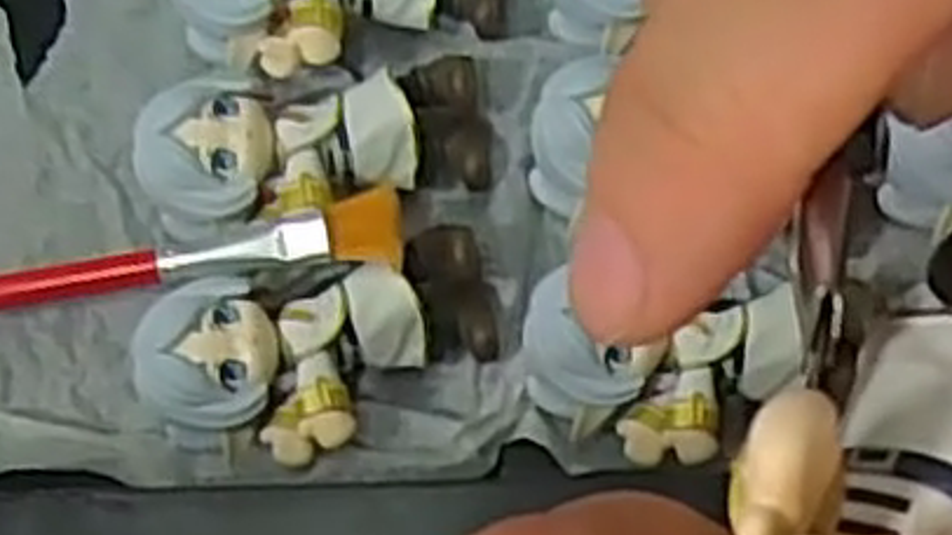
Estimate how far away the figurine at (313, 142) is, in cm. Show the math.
Edges: (132, 165), (486, 115)
Real size ≈ 6.7 cm
Size in the image = sqrt((486 - 132)^2 + (165 - 115)^2) = 358 px
Focal length ≈ 1530 px
Depth = focal length * real size / size in the image = 1530 * 6.7 / 358 = 28.6 cm
